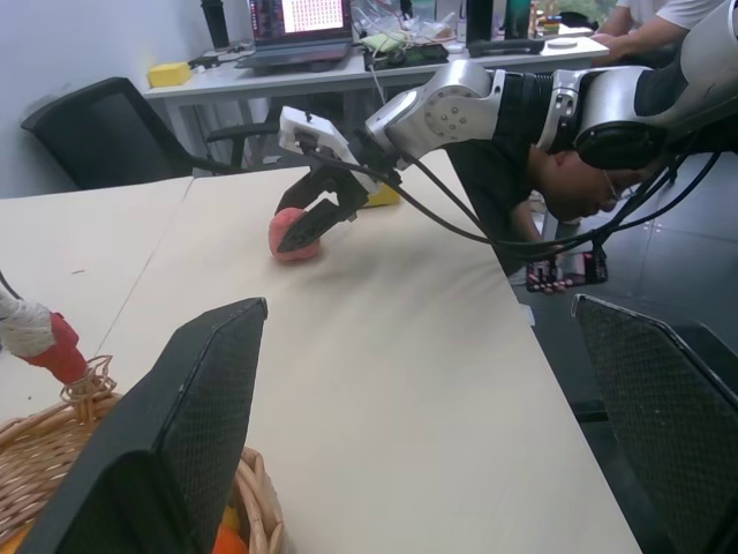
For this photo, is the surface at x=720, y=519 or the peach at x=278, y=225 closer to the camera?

It's the surface at x=720, y=519.

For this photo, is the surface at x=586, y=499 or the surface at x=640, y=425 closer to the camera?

It's the surface at x=640, y=425.

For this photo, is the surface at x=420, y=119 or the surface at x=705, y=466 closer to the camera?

It's the surface at x=705, y=466.

